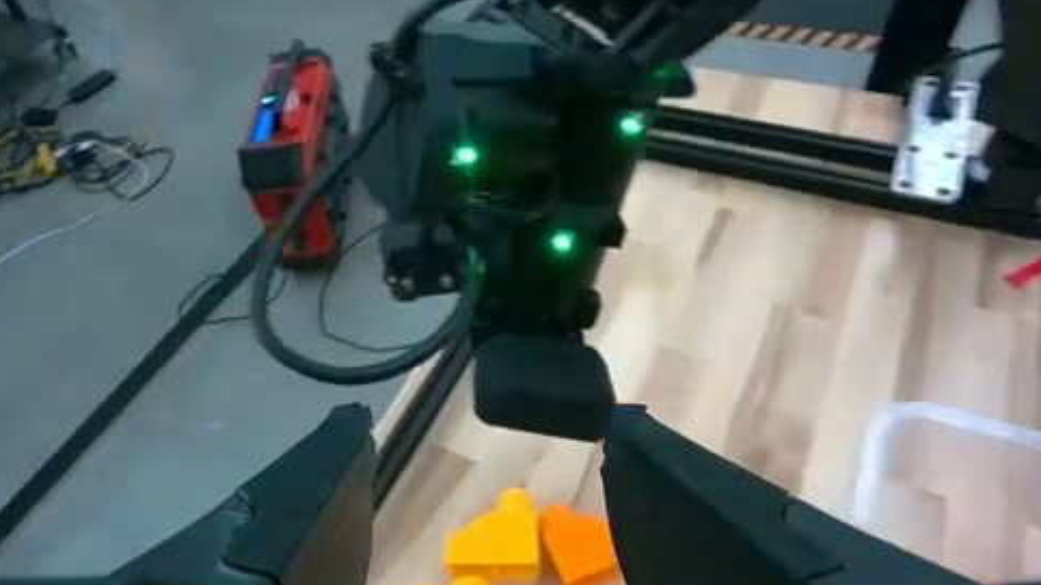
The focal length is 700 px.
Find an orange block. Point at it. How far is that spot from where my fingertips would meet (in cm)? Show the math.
Where the fingertips would meet: pixel (492, 435), depth: about 11.0 cm
Orange block: pixel (577, 536), depth: about 47.4 cm
Forward = object depth - fingertip depth = 47.4 - 11.0 = 36.4 cm
Right of the fingertips: about 9.2 cm
Down from the fingertips: about 13.2 cm
Straight-line distance = sqrt(forward^2 + right^2 + down^2) = sqrt(36.4^2 + 9.2^2 + 13.2^2) = 39.8 cm
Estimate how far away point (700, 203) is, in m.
0.69
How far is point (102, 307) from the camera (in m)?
1.98
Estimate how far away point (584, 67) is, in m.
0.27
